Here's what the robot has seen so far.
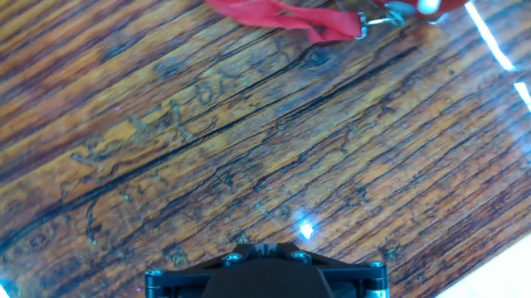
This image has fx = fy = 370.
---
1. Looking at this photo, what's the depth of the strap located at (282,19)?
42.0 cm
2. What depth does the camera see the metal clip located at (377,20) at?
42.6 cm
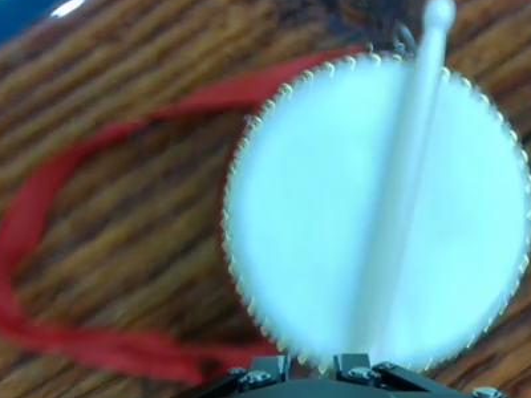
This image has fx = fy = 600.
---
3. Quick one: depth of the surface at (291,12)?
41.5 cm
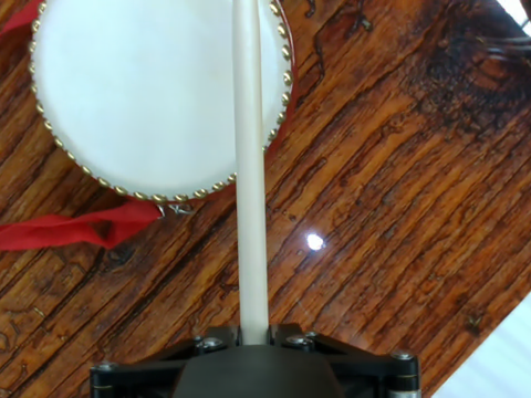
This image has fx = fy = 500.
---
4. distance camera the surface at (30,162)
42.6 cm
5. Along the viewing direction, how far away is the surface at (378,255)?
46.1 cm
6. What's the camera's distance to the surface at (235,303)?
46.1 cm
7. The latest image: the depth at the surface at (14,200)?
43.1 cm
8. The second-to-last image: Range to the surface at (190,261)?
41.7 cm
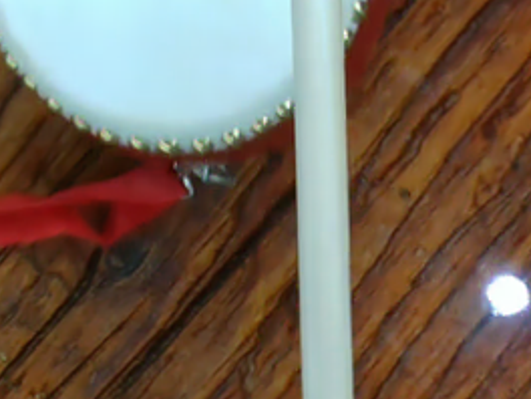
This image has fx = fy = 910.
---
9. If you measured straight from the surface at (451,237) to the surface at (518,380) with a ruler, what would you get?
9.0 cm
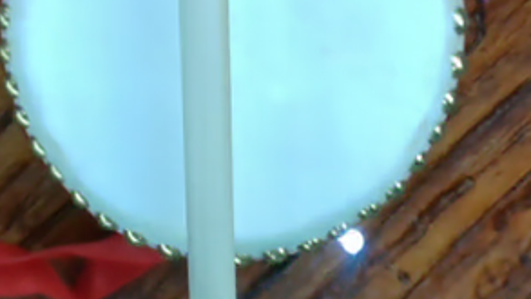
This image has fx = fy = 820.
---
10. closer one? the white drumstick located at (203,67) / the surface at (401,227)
The white drumstick located at (203,67)
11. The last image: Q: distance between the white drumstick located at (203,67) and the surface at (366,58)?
12.5 cm
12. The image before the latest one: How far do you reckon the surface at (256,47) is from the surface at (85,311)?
21.6 cm
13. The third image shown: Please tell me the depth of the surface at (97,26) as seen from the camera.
30.2 cm
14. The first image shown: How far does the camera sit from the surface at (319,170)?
44.6 cm
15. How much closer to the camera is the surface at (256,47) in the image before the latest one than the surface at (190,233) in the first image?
7.5 cm
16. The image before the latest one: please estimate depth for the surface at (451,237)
48.6 cm
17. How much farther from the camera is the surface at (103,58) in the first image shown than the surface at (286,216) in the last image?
13.7 cm
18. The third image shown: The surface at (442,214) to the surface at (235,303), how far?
20.6 cm
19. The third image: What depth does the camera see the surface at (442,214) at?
45.8 cm
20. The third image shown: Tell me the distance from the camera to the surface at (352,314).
47.0 cm
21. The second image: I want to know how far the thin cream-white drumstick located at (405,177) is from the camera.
29.4 cm
